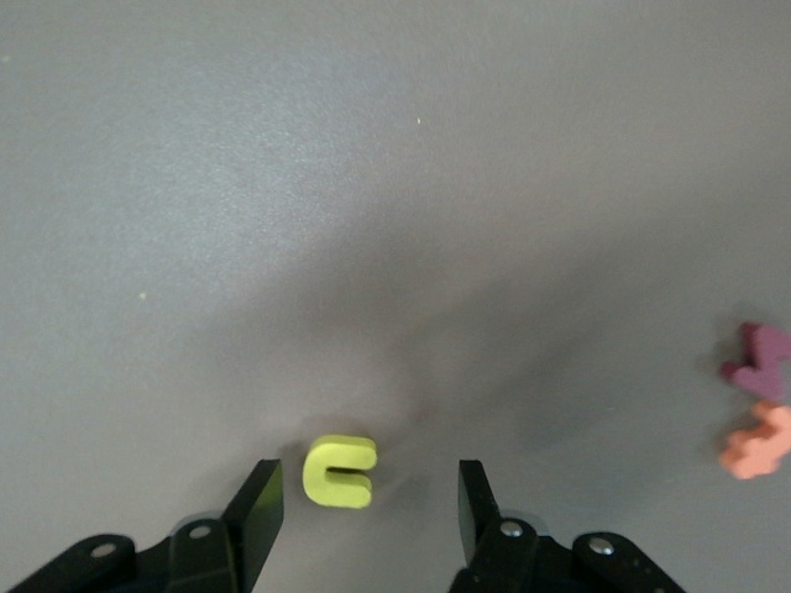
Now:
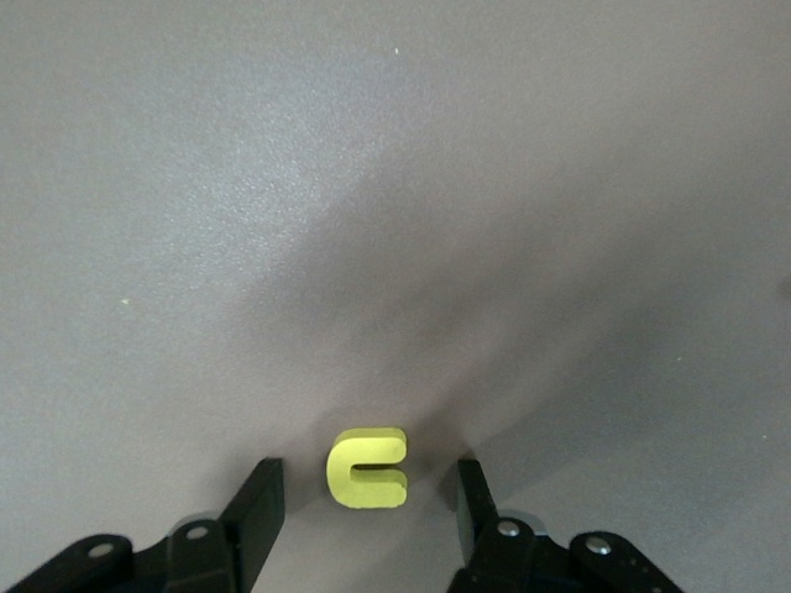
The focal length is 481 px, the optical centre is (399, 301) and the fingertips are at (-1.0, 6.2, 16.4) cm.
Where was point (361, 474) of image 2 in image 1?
[333, 476]
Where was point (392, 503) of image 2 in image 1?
[357, 504]
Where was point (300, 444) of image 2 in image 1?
[283, 445]
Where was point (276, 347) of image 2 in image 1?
[273, 355]
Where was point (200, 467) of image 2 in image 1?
[194, 466]
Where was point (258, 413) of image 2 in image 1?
[250, 415]
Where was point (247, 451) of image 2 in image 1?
[237, 451]
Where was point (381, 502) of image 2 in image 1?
[348, 502]
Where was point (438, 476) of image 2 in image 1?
[398, 482]
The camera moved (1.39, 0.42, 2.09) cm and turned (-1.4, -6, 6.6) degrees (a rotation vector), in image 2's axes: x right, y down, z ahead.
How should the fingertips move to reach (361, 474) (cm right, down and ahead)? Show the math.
Match in image 1: (333, 476)
Lens distortion: small
Corrected for the turn = (333, 476) rotated by (1.4, 6, -6.6) degrees = (404, 465)
Shift in x = 404 - 361 = 43 px
Pixels from centre = 404 - 399 = 5 px
Depth = (focal length · move right - pixels from centre · move ahead) / shift = (481 · 1.39 - 5 · 2.09) / 43 = (668.59 - 10.45) / 43 = 658.14 / 43 = 15.3 cm
Right of the camera = (x - centre x) · depth / focal length = (361 - 399) · 15.3 / 481 = -1.2 cm
Down from the camera = (y - centre y) · depth / focal length = (474 - 301) · 15.3 / 481 = 5.5 cm
Offset = (right, down, depth) - fingertips = (-1.2, 5.5, 15.3) - (-1.0, 6.2, 16.4) = (-0.2, -0.7, -1.1) cm
Would the fingertips close on that exact spot? yes
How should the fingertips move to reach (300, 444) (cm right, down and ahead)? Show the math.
Match in image 1: (283, 445)
Lens distortion: small
Corrected for the turn = (283, 445) rotated by (1.4, 6, -6.6) degrees = (352, 439)
Shift in x = 352 - 300 = 52 px
Pixels from centre = 352 - 399 = -47 px
Depth = (focal length · move right - pixels from centre · move ahead) / shift = (481 · 1.39 - (-47) · 2.09) / 52 = (668.59 - (-98.23)) / 52 = 766.82 / 52 = 14.7 cm
Right of the camera = (x - centre x) · depth / focal length = (300 - 399) · 14.7 / 481 = -3.0 cm
Down from the camera = (y - centre y) · depth / focal length = (444 - 301) · 14.7 / 481 = 4.4 cm
Offset = (right, down, depth) - fingertips = (-3.0, 4.4, 14.7) - (-1.0, 6.2, 16.4) = (-2.0, -1.8, -1.7) cm
Would the fingertips close on that exact spot? no
